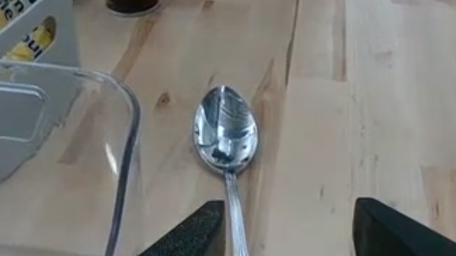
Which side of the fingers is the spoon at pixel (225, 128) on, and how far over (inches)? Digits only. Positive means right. -1
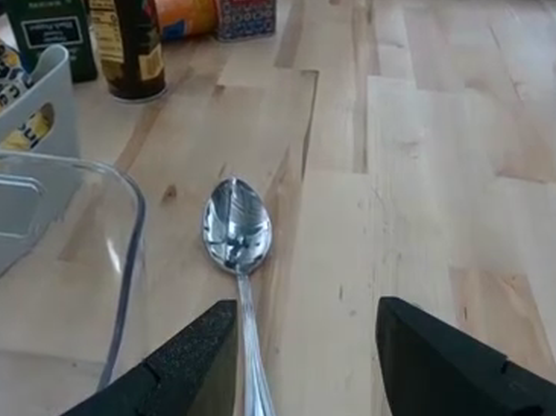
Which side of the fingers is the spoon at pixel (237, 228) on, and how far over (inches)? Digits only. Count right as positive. -1
